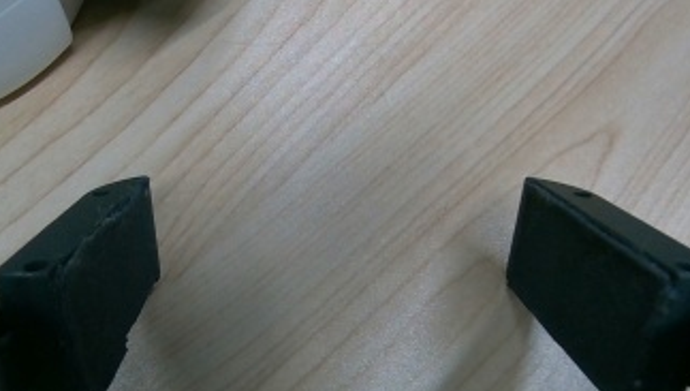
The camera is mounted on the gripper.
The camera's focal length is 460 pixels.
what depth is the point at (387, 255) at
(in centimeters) Looks like 10.6 centimeters.
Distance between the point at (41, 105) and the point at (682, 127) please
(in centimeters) Just about 16.8 centimeters.
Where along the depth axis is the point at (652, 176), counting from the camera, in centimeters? That's 12.3 centimeters.
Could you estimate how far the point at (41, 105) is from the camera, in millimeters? Somewhere near 113 millimeters.
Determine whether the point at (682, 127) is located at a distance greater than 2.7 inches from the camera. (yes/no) Yes.
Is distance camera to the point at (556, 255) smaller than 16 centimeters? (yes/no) Yes.
